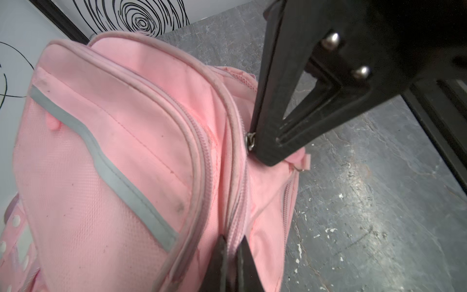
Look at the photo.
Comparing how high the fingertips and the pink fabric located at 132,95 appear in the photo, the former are lower.
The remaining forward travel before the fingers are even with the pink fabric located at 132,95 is 5.4 centimeters.
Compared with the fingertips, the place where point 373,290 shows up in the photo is lower.
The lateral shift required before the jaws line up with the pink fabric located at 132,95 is 6.7 centimeters left.
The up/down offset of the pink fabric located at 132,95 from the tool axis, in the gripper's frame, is 6.8 centimeters up.
